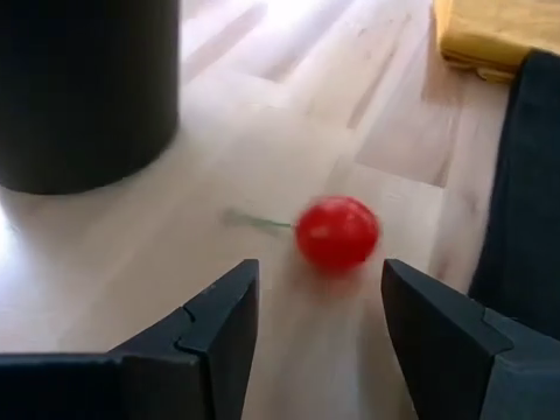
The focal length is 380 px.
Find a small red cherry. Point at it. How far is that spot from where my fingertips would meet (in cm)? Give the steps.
Where the fingertips would meet: pixel (328, 279), depth: about 11.0 cm
Small red cherry: pixel (336, 233), depth: about 10.8 cm
Forward = object depth - fingertip depth = 10.8 - 11.0 = -0.2 cm
Right of the fingertips: about 0.2 cm
Down from the fingertips: about -1.3 cm
Distance = sqrt(forward^2 + right^2 + down^2) = sqrt((-0.2)^2 + 0.2^2 + (-1.3)^2) = 1.3 cm
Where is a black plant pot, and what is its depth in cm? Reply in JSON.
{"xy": [46, 95], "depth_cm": 10.4}
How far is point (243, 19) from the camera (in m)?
0.25
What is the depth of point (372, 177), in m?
0.15
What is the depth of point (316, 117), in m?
0.18
